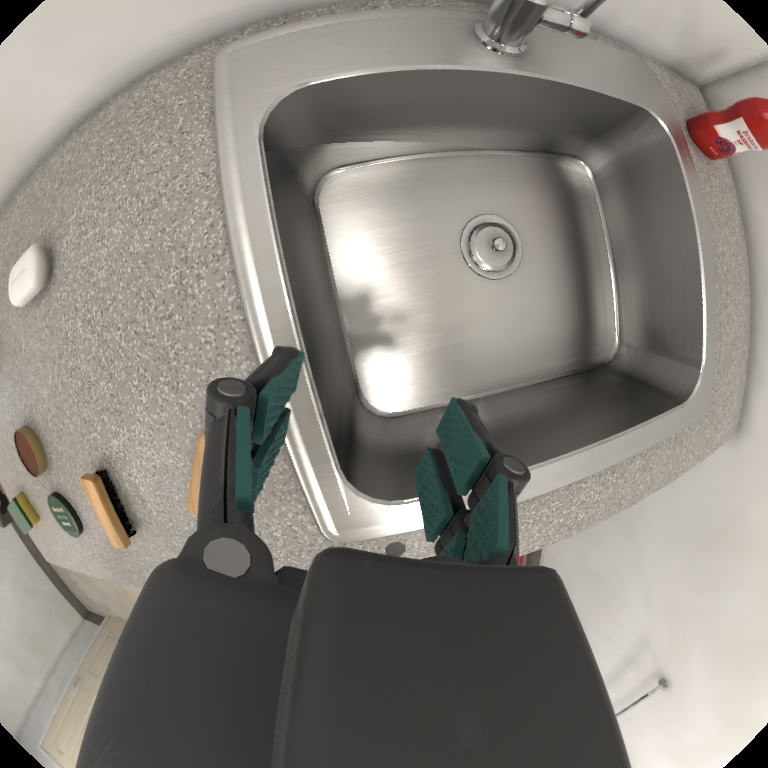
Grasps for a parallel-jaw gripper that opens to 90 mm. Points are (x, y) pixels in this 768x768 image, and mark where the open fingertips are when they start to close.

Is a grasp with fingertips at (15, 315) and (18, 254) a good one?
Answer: No

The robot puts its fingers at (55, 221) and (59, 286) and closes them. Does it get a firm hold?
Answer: No

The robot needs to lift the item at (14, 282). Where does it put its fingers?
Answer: [[44, 233], [49, 295]]

